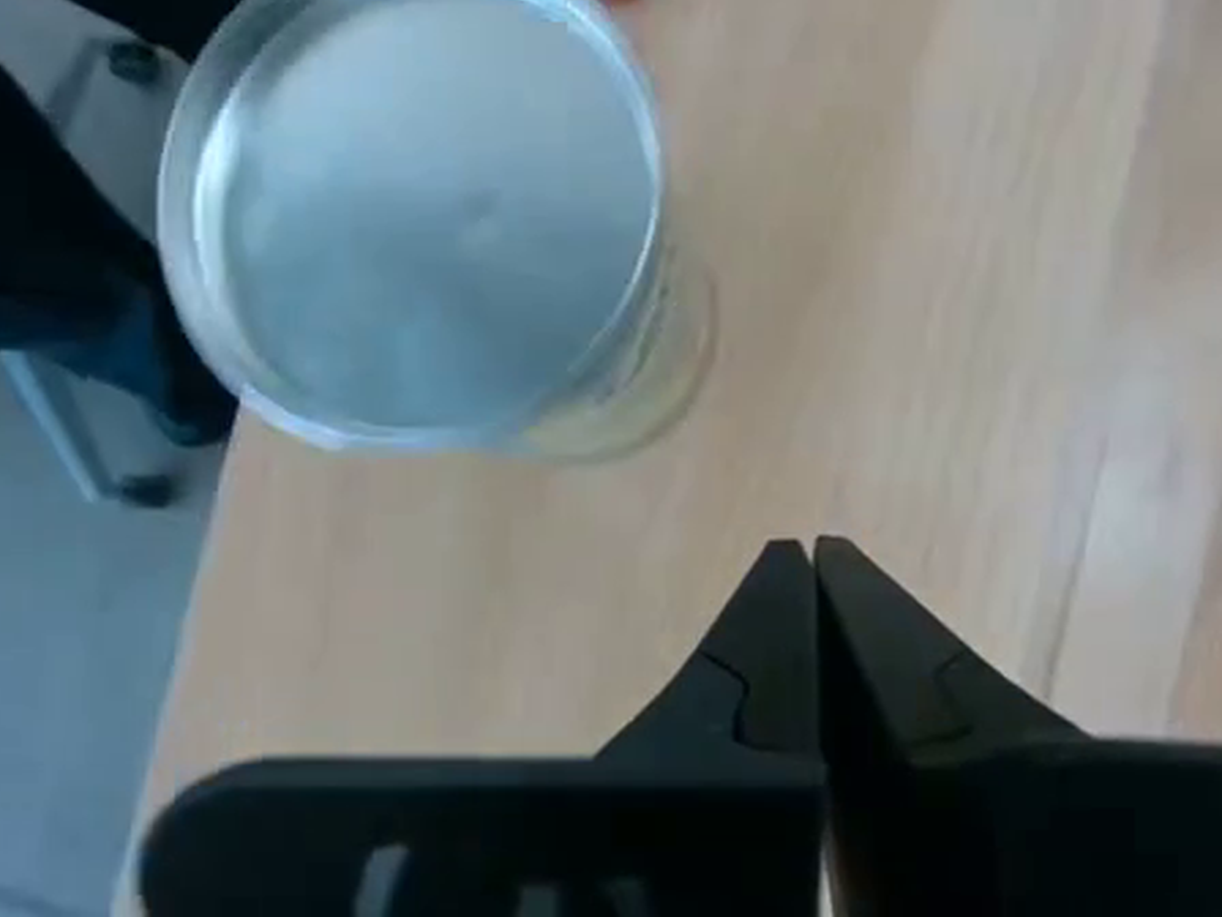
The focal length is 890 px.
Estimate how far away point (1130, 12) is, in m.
0.200
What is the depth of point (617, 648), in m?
0.204
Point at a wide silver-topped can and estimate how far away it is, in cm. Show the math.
Location: (435, 293)
Endpoints: (159, 197), (664, 197)
Size in the image = 664 - 159 = 505 px
Physical size ≈ 6.7 cm
Distance from the camera = focal length × physical size / size in the image = 890 × 6.7 / 505 = 11.8 cm
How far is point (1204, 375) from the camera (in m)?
0.337
